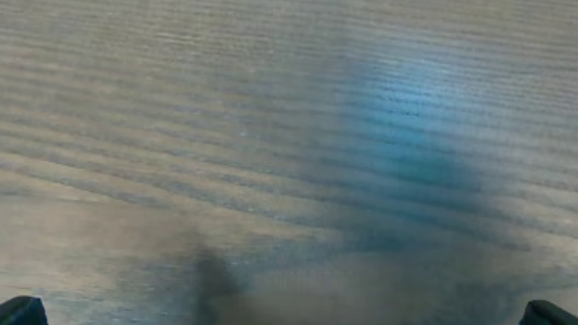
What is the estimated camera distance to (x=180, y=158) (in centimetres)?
19.9

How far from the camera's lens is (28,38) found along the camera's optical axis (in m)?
0.22

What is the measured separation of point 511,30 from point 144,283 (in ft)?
0.62

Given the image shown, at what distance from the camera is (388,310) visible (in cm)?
17.5

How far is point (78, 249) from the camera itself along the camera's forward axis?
184 mm

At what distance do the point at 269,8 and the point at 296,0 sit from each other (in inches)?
0.52

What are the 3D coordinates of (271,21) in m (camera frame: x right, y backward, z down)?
(-0.008, -0.229, -0.064)

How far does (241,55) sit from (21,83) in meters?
0.10

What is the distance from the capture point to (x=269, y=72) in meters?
0.22

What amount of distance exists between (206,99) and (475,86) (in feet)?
0.37

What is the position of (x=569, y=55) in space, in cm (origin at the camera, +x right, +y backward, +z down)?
(12.2, -22.1, -4.7)

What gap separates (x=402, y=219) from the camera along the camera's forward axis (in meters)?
0.19

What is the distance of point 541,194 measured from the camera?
0.19 metres

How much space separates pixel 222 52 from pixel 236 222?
0.08 metres

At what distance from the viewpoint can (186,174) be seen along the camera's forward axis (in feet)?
0.64

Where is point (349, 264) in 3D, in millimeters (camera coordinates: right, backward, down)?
(21, -182, 36)

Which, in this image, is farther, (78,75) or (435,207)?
(78,75)

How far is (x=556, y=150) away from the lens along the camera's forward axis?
0.661 feet

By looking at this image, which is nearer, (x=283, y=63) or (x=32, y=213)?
(x=32, y=213)
